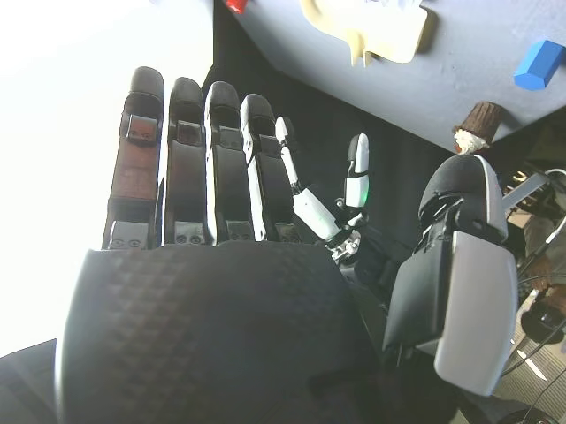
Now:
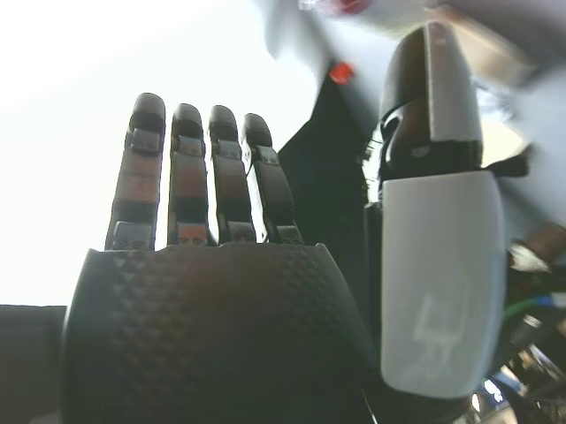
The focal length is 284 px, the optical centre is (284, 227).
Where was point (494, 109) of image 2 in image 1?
[409, 3]
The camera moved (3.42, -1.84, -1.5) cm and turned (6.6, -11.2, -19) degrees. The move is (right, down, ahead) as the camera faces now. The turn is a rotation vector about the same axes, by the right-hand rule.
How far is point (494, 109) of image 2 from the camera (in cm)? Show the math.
Same point in image 1: (409, 3)
Lens distortion: too large to triangulate
Depth by eye ≈ 30.4 cm
